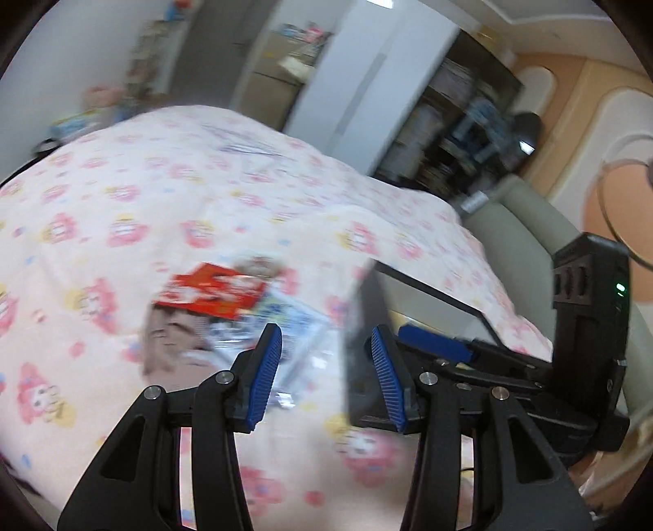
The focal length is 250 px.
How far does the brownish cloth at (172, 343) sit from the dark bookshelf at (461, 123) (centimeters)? about 215.9 centimeters
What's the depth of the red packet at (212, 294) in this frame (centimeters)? about 36.6 centimeters
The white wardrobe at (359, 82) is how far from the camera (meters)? about 1.439 meters
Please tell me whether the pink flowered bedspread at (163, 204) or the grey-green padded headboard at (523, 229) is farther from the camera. the grey-green padded headboard
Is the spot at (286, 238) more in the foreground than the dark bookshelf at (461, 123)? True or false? true
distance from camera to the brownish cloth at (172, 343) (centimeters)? about 29.6 centimeters
